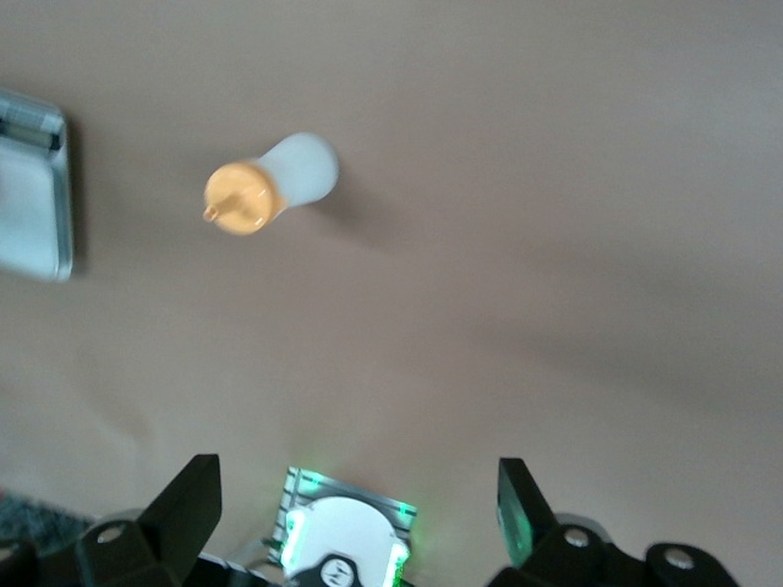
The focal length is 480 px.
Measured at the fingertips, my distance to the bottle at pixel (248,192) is 0.254m.
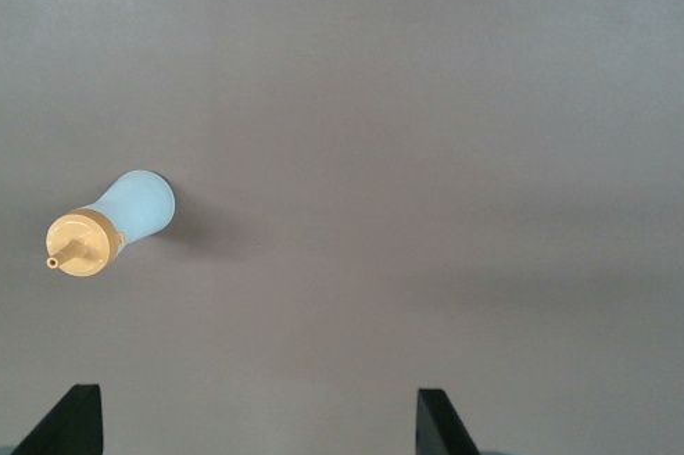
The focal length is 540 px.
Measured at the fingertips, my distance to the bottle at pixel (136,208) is 0.360m.
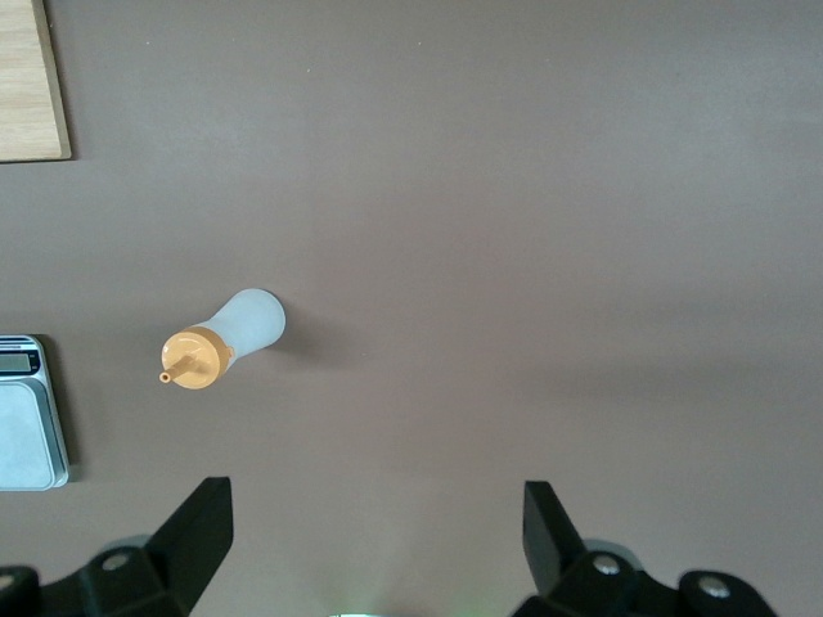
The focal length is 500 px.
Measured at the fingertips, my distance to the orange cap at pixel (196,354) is 0.319m.
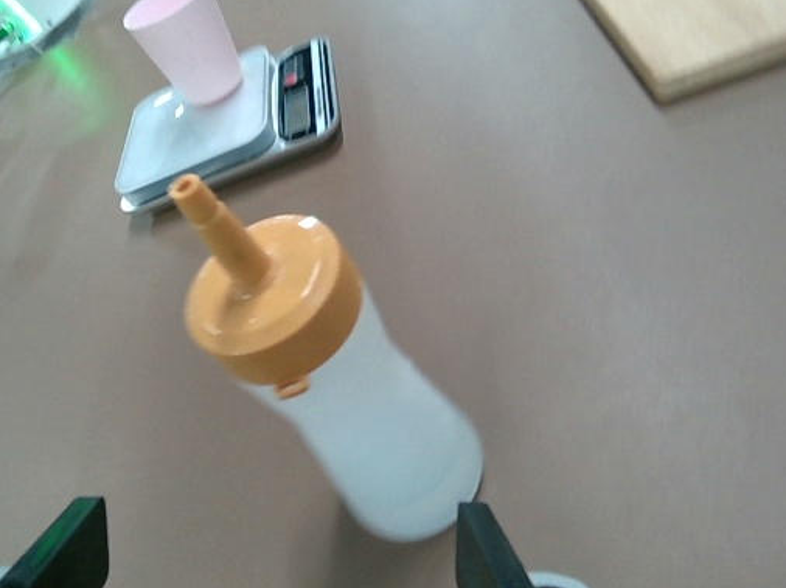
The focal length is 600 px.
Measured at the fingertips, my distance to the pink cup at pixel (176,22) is 0.406m.
